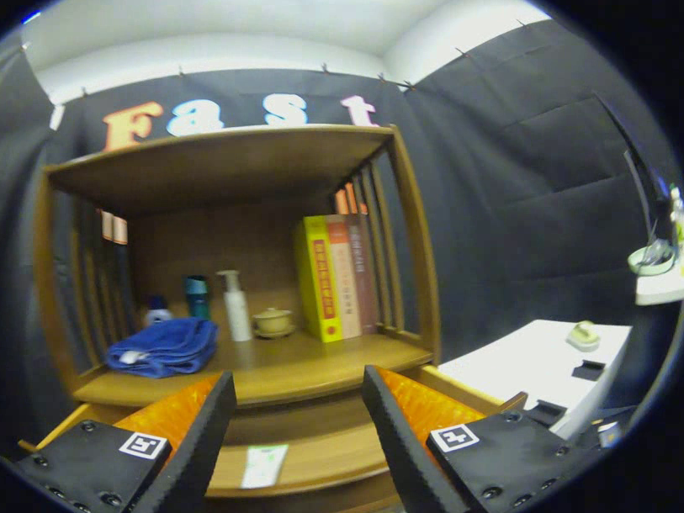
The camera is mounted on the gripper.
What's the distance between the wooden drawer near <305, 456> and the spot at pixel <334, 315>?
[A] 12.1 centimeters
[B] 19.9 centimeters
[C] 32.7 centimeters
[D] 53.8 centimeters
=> [C]
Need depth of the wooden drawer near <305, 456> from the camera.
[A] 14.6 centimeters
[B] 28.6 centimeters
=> [B]
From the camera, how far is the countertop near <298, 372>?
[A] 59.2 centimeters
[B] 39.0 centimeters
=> [B]
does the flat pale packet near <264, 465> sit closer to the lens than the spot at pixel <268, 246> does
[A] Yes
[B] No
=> [A]
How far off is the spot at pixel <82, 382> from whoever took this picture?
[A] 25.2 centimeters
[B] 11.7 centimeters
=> [A]
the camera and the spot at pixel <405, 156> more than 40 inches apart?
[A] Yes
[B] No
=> [B]
